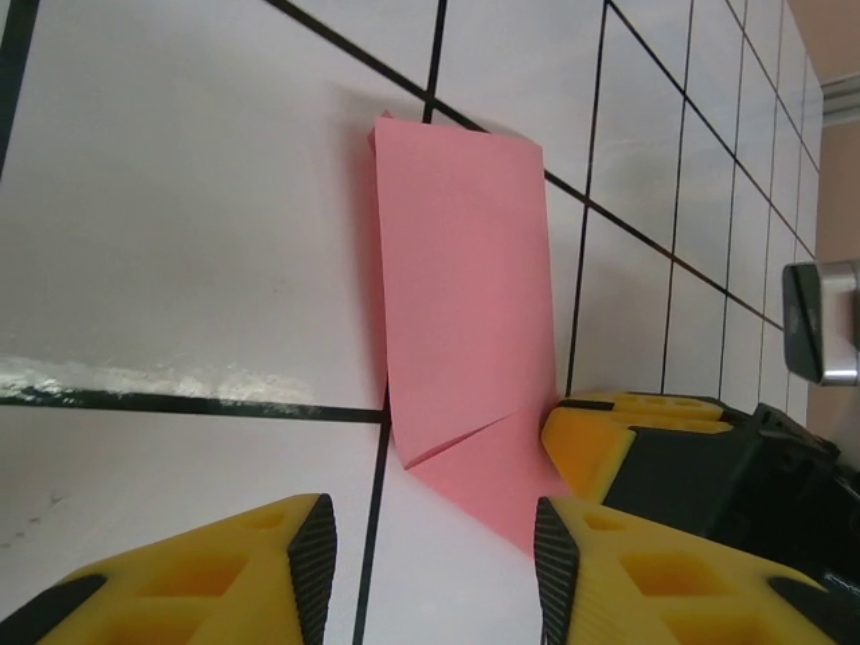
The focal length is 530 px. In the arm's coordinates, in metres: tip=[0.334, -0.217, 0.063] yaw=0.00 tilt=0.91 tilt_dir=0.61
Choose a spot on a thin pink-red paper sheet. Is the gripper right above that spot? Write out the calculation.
Thin pink-red paper sheet: pixel (464, 234)
Going straight down, the gripper lands at: (274, 464)
Offset right in the picture ≈ 0.067 m
Offset up in the picture ≈ 0.065 m
Picture right, in the arm's axes = (cos(yaw), sin(yaw)) = (cos(0.00), sin(0.00)) = (1.000, 0.000)
Picture up, in the arm's axes = (-sin(yaw), cos(yaw)) = (0.000, 1.000)
Move = offset right × picture right + offset up × picture up = 0.067 × (1.000, 0.000) + 0.065 × (0.000, 1.000) = (0.067, 0.065) m
Target = tip + move = (0.334, -0.217) + (0.067, 0.065) = (0.401, -0.152) m
Length of the move = √(0.067² + 0.065²) = 0.093 m
Lined up (within 0.02 m)? 0.093 ≥ 0.02, so no
